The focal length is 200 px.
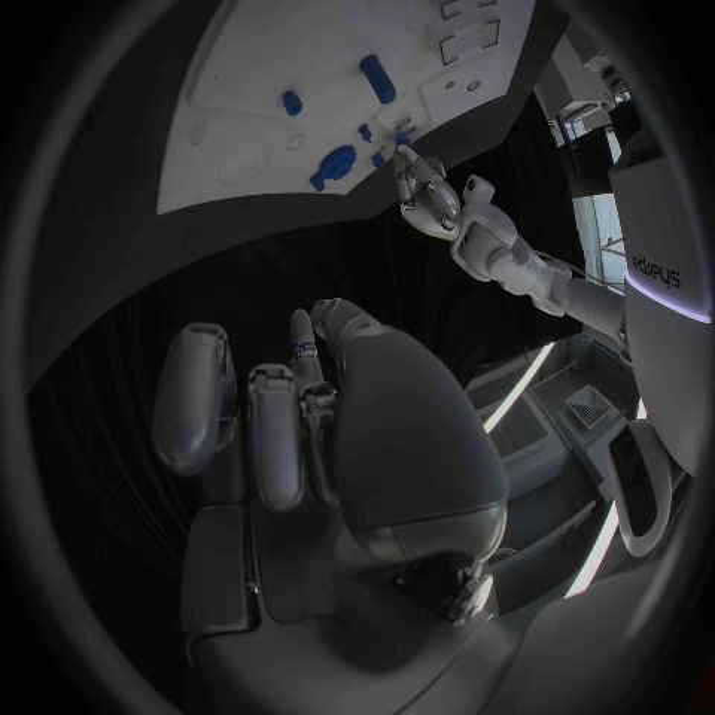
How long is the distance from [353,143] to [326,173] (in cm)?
5.2

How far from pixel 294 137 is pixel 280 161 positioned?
0.032 m

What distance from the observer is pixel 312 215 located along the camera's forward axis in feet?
1.296

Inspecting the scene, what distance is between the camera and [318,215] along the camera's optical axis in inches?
16.22

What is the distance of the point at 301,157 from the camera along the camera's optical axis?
0.649ft

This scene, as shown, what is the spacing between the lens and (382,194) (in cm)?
51.0

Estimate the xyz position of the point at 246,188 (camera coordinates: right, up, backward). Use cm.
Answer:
(-12.8, 16.3, -19.1)

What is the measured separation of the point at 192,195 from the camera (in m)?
0.141

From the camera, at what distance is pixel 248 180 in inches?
7.13

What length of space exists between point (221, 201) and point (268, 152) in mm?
76

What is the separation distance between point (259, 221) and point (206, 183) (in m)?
0.149

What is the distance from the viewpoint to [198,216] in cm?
17.6

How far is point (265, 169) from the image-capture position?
0.597ft

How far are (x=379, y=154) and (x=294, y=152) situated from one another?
159mm

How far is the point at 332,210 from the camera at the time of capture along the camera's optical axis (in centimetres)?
44.2

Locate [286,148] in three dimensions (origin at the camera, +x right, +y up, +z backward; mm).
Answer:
(-73, 186, -171)

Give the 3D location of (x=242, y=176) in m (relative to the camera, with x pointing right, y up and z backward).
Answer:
(-0.122, 0.160, -0.169)
